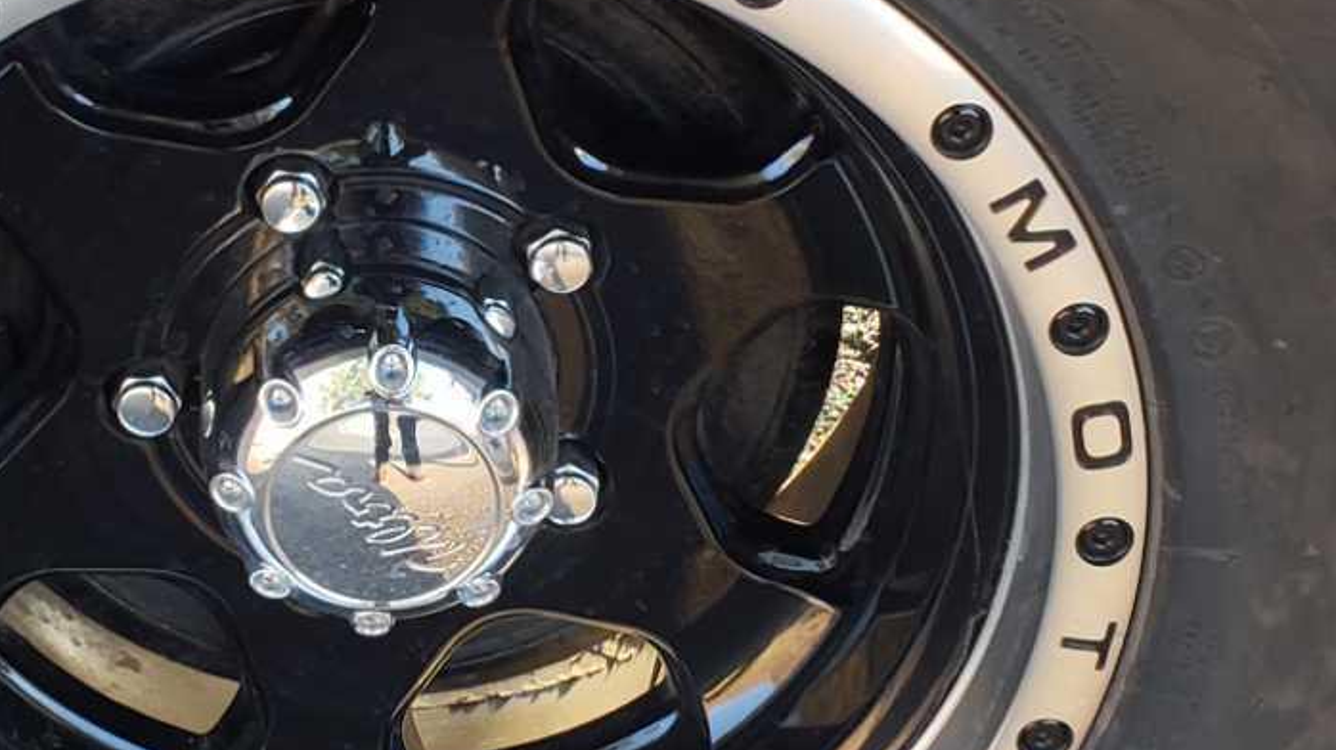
The physical width of the chrome center cap comes out to 8.9 centimeters.
The chrome center cap appears at a camera distance of 99.3 centimeters.
